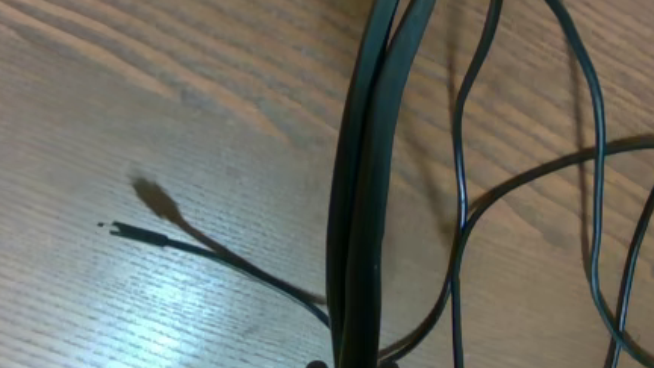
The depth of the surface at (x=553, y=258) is 29.1 cm.
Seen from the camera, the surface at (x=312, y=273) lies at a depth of 27.9 cm.
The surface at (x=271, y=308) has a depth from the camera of 28.0 cm.
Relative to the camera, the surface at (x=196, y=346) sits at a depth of 28.0 cm.
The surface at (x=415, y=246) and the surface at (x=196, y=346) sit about 13.8 cm from each other.
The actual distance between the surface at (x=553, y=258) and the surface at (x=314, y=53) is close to 18.6 cm.
